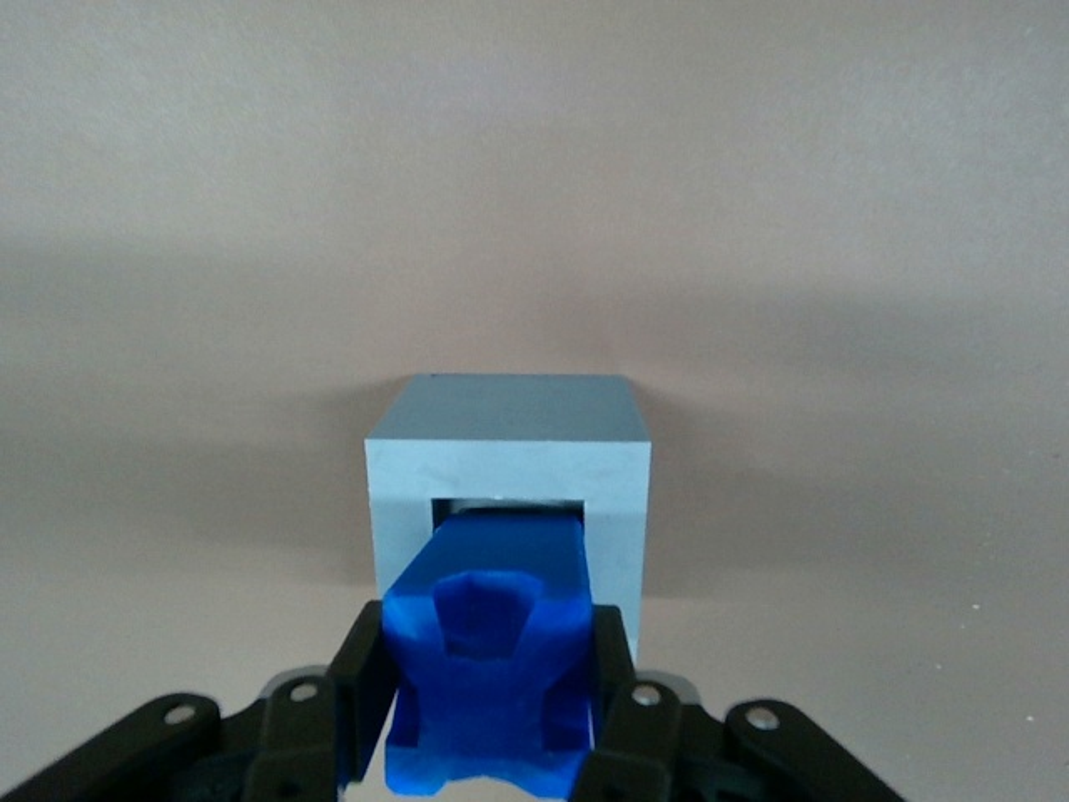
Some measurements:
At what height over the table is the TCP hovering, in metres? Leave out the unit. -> 0.130
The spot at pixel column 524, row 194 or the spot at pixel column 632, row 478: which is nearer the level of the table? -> spot at pixel column 524, row 194
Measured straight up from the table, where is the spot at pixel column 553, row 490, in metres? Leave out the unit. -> 0.079
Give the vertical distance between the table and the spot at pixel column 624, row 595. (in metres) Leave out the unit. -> 0.076
